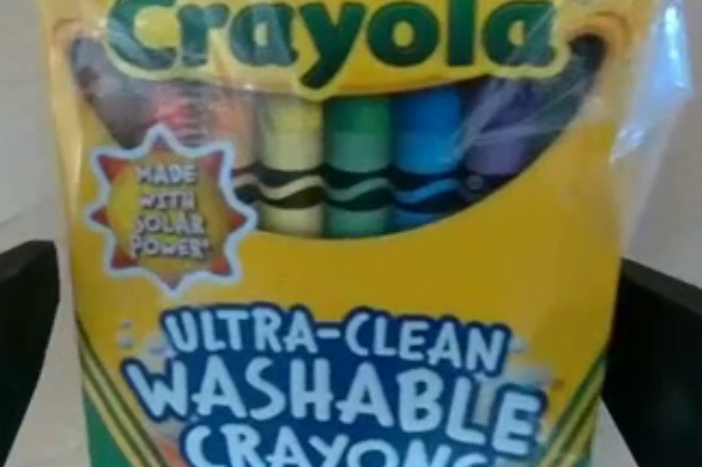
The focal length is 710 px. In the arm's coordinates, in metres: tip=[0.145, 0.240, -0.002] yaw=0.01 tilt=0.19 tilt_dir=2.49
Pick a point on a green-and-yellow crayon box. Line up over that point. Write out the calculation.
Green-and-yellow crayon box: at (344, 103)
Spot straight below the gripper: (316, 284)
Offset right in the picture ≈ 0.004 m
Offset up in the picture ≈ 0.032 m
Picture right, in the arm's axes = (cos(yaw), sin(yaw)) = (cos(0.01), sin(0.01)) = (1.000, 0.010)
Picture up, in the arm's axes = (-sin(yaw), cos(yaw)) = (-0.010, 1.000)
Move = offset right · picture right + offset up · picture up = 0.004 · (1.000, 0.010) + 0.032 · (-0.010, 1.000) = (0.004, 0.032) m
Goal = tip + move = (0.145, 0.240) + (0.004, 0.032) = (0.149, 0.272) m
Distance to move = √(0.004² + 0.032²) = 0.032 m
Lined up to begin with (within 0.02 m)? 0.032 ≥ 0.02, so no
